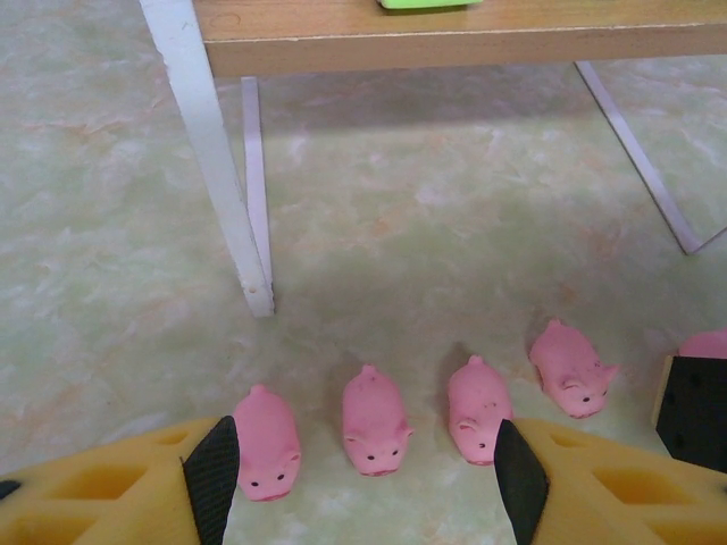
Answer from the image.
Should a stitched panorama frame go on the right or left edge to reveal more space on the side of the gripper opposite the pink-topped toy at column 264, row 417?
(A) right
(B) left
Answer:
A
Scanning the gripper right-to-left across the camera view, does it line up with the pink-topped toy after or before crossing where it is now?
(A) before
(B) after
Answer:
B
